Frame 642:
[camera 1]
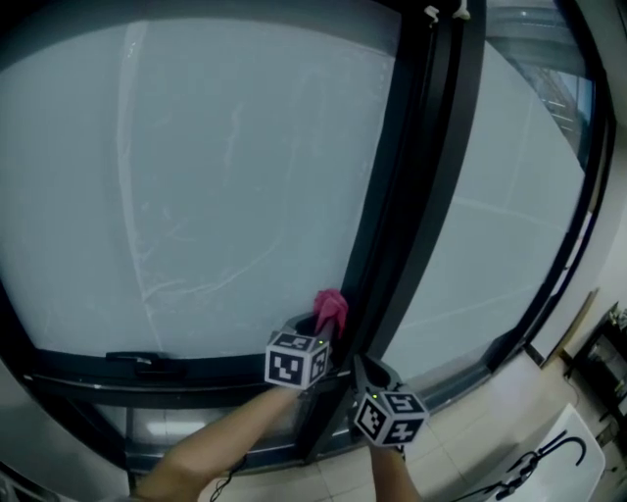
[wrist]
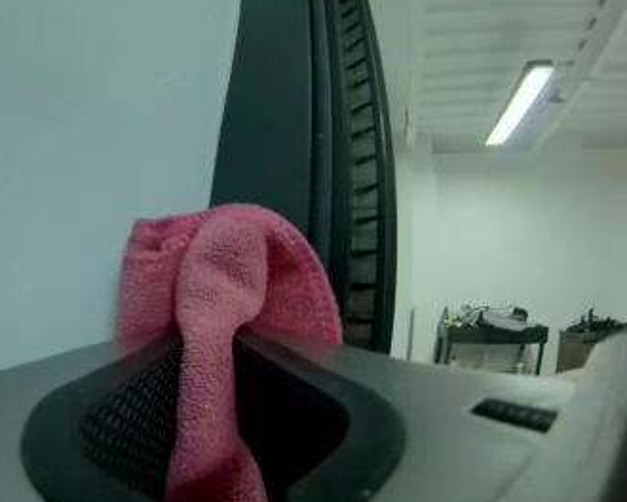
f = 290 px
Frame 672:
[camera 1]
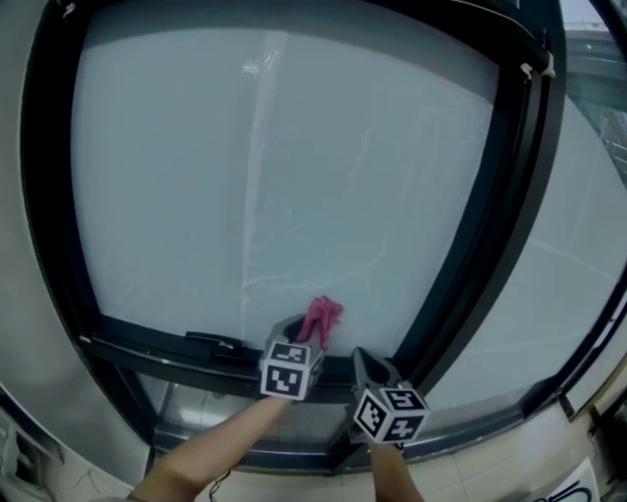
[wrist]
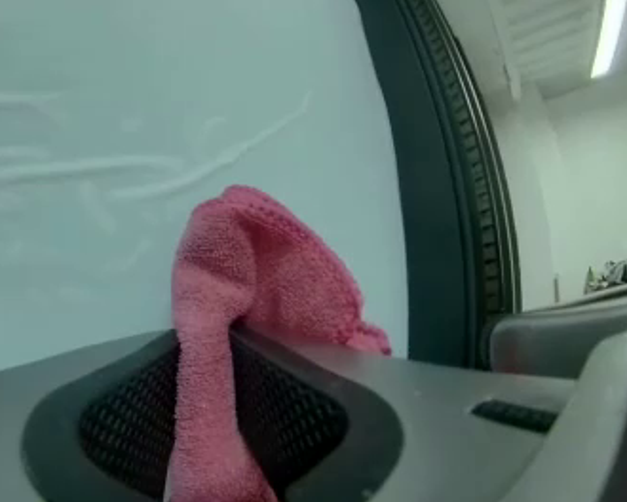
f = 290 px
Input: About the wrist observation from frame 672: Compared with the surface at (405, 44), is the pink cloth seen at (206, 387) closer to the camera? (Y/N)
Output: Y
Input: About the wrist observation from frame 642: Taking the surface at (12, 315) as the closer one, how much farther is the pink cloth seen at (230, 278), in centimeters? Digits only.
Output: 5.3
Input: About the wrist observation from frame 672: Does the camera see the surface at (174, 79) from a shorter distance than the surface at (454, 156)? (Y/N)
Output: Y
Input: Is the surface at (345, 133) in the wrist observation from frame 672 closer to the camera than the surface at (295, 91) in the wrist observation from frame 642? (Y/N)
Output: N
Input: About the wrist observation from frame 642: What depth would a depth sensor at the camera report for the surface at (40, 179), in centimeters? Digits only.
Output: 5.8
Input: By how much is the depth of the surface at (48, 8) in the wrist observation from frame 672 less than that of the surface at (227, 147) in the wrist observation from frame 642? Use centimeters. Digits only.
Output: 9.7
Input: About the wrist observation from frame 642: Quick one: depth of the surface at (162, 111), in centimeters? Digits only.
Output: 10.8
